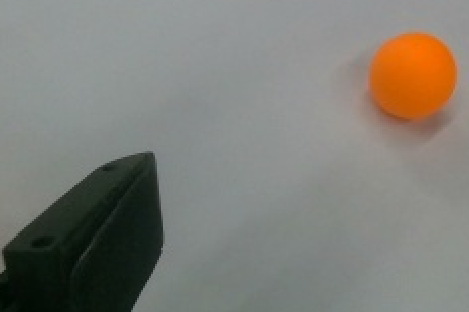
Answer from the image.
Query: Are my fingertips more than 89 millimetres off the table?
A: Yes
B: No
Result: B
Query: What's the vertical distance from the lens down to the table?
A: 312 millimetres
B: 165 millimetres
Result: B
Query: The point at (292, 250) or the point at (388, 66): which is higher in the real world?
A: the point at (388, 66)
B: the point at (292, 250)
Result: A
